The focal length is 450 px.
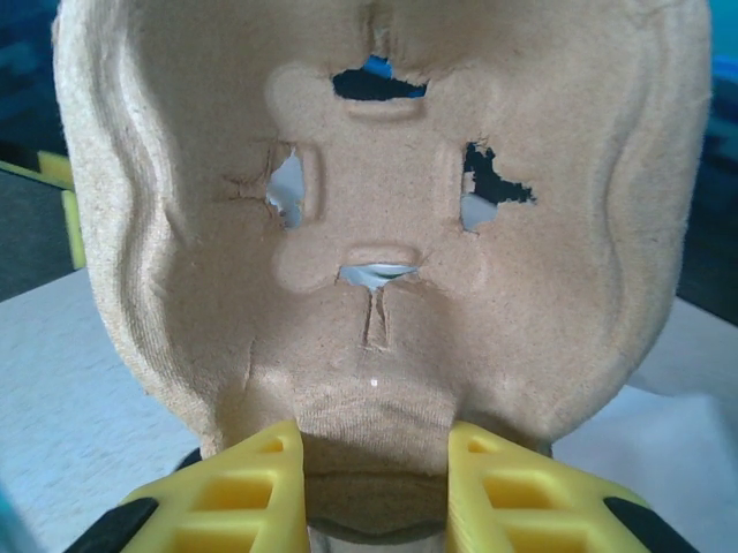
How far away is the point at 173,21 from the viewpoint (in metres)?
0.077

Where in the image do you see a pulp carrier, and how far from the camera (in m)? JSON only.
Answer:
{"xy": [381, 230], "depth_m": 0.117}

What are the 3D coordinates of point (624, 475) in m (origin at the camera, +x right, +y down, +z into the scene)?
(0.271, 0.208, 0.478)

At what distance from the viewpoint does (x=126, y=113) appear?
2.95 inches

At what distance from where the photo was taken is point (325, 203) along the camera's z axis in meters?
0.114

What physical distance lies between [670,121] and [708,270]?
61.6 cm

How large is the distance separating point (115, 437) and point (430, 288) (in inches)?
20.96

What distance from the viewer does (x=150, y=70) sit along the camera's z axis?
0.075 m

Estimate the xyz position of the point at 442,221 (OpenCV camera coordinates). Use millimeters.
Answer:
(18, -15, 115)

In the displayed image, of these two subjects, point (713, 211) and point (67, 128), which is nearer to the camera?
point (67, 128)

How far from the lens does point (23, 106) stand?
61.0cm

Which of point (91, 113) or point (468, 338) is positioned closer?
point (91, 113)

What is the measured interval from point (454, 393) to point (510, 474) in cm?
2.3

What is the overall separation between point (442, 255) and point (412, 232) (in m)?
0.010

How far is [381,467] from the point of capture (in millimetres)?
88

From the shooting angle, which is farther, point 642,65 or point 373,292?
point 373,292

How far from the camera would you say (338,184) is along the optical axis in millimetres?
114

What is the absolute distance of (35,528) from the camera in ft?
1.484
